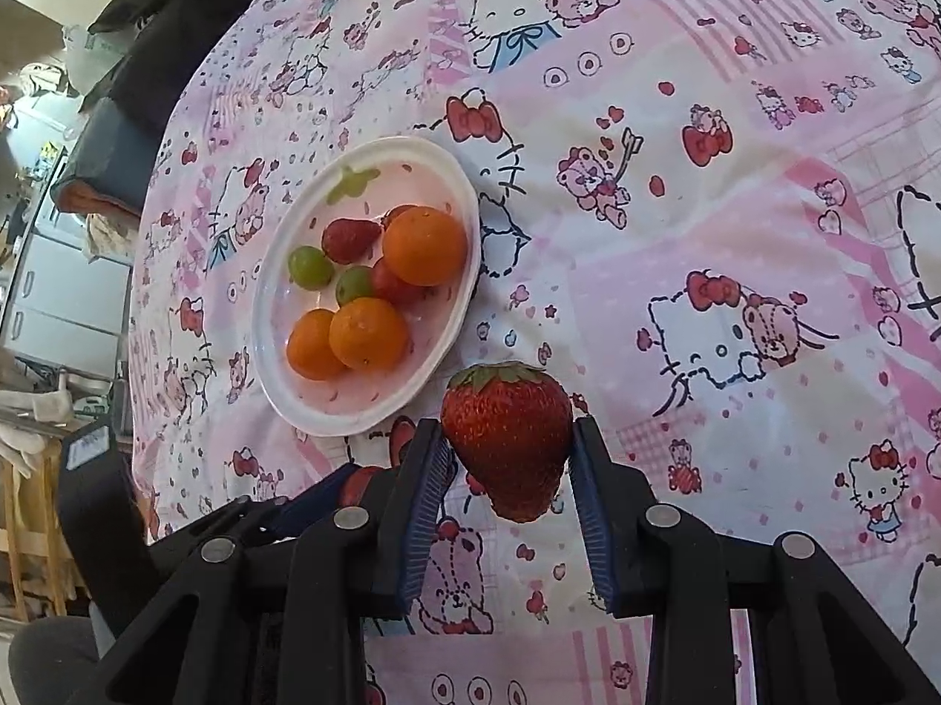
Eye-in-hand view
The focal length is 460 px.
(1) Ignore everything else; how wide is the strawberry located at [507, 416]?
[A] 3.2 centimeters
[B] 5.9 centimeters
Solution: A
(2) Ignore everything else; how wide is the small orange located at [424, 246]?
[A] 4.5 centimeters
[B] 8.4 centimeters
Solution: A
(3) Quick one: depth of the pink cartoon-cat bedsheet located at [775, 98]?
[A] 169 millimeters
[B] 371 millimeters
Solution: A
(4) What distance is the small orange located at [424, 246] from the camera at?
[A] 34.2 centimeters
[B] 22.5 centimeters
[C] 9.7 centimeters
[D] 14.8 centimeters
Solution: B
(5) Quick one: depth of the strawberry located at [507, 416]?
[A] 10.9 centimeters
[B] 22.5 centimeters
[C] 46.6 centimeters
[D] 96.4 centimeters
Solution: A
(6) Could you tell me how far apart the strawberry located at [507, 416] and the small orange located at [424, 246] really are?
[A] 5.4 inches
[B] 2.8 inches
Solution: A
